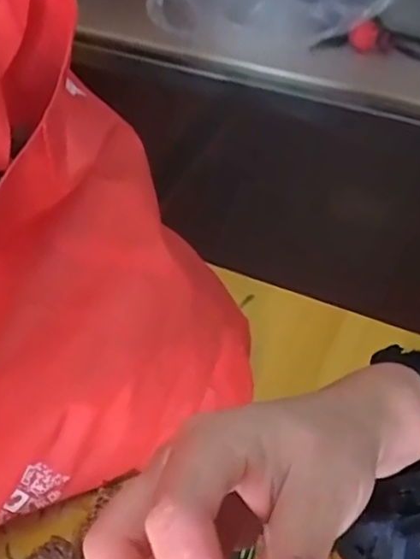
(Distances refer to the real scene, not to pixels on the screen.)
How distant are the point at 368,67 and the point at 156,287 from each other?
0.40m

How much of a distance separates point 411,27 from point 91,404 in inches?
30.50

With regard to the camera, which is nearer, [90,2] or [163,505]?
[163,505]

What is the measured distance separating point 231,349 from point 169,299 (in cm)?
6.5

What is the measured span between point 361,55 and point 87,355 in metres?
0.48

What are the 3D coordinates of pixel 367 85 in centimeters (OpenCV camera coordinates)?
(15.3, -18.5, 64.5)

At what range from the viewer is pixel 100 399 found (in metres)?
0.33

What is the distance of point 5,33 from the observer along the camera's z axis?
0.46m

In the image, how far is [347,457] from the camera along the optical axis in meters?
0.20

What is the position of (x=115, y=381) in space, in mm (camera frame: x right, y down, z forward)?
(-51, 56, 332)

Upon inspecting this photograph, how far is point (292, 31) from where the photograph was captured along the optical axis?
0.68 m

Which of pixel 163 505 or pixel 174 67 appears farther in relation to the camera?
pixel 174 67

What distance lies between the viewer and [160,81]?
2.386ft

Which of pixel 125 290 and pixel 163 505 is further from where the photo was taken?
pixel 125 290

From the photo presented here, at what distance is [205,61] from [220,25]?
0.138ft

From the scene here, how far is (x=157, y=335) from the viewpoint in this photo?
0.36 meters

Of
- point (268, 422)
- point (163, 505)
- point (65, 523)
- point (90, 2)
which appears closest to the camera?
point (163, 505)

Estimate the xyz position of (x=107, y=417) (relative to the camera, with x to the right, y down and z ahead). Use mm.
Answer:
(-57, 77, 335)

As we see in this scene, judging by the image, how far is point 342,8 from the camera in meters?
0.63

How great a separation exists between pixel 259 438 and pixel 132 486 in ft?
0.14

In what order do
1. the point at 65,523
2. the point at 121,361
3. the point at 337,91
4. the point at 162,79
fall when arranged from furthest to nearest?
the point at 162,79, the point at 337,91, the point at 65,523, the point at 121,361

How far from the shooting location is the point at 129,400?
34.1cm

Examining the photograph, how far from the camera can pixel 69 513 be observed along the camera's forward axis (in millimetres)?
381
